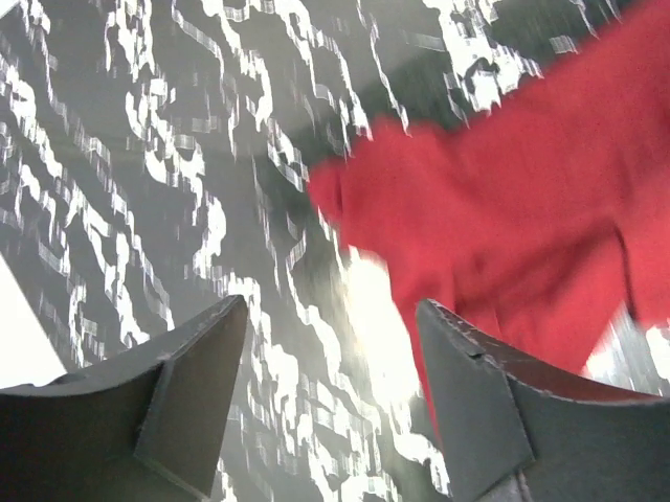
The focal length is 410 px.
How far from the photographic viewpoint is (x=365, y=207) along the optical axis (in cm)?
33.3

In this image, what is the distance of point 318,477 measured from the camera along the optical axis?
15.55 inches

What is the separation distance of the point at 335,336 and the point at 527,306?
0.161 metres

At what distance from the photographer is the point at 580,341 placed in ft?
1.048

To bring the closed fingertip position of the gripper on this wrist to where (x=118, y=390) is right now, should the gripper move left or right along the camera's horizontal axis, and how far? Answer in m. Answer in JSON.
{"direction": "left", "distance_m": 0.034}

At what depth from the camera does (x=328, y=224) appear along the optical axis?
0.349 m

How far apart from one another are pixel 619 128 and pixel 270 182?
268 mm

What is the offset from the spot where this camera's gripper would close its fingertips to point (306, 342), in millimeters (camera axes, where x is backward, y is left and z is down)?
(-223, 26, 61)

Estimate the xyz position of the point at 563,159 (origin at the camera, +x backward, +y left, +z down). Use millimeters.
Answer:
(-301, -169, -71)

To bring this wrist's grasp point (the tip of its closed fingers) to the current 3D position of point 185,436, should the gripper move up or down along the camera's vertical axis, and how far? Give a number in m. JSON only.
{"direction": "down", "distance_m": 0.022}

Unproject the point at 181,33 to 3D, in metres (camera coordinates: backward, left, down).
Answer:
(-0.346, 0.133, -0.190)

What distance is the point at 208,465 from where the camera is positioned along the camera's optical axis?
10.9 centimetres

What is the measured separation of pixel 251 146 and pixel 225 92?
2.01 inches

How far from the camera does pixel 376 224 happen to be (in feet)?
1.097

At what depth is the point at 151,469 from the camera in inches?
2.98

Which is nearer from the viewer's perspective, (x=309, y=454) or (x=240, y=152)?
(x=240, y=152)

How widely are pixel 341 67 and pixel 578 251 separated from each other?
0.233 meters

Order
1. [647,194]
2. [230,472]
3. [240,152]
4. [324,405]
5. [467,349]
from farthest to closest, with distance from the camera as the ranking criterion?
[230,472] > [324,405] > [240,152] > [647,194] > [467,349]

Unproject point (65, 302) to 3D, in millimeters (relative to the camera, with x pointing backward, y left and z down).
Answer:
(-421, 283, 50)

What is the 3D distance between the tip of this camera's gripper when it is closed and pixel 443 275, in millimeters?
201

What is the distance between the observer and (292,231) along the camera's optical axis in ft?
1.171

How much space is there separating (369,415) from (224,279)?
0.183 meters

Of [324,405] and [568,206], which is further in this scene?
[324,405]

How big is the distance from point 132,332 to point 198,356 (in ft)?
1.183

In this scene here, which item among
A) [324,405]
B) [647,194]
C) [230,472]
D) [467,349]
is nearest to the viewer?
[467,349]

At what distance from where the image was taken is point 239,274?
14.75 inches
